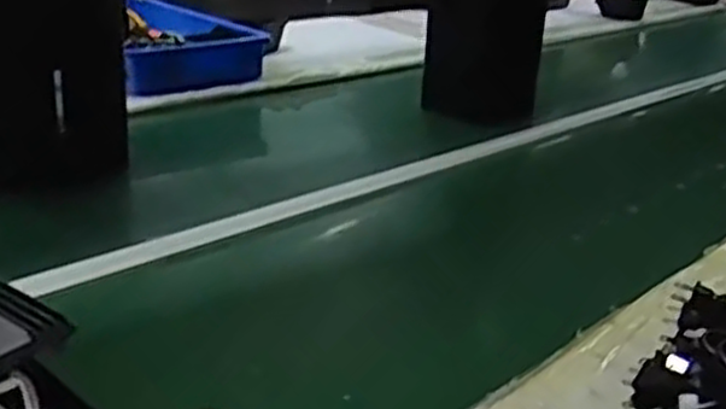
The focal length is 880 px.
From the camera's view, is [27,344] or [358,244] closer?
[27,344]

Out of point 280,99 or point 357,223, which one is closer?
point 357,223

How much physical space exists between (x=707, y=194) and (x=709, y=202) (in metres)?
0.013

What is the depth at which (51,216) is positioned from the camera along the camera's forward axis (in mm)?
1164

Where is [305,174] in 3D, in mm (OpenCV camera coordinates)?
(-105, -56, 1675)

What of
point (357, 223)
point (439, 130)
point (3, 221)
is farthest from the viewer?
point (439, 130)

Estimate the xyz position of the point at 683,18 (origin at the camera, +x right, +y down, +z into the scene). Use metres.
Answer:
(0.951, -0.555, 2.558)

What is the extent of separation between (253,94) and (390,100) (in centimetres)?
30.0

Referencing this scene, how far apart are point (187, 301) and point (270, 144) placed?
1.300 ft

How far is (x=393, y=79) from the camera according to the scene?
1756mm

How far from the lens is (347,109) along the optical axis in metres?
1.750

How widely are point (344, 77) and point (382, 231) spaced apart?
16.42 inches

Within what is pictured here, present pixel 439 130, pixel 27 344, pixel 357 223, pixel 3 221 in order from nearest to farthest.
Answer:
pixel 27 344 → pixel 3 221 → pixel 357 223 → pixel 439 130

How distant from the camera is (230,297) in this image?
135.3 centimetres

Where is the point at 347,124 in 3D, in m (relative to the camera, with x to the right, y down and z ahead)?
(-0.027, -0.155, 1.753)

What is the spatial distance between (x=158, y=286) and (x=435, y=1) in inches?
26.88

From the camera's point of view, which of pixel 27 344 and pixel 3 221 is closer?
pixel 27 344

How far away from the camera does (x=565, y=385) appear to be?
79.6 cm

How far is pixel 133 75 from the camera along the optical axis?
145.8cm

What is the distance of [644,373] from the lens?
2.151ft

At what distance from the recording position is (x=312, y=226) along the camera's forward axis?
4.419 feet

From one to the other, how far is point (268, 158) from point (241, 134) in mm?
69

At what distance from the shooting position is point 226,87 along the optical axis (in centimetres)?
155.3
